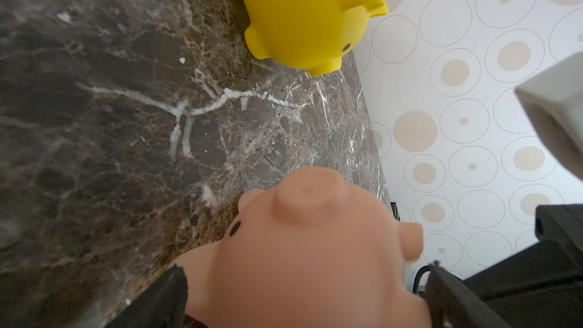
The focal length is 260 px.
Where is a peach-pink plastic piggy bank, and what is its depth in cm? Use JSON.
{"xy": [299, 292], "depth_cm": 8.5}
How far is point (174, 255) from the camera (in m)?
0.125
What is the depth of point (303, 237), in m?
0.096
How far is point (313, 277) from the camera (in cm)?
8.7
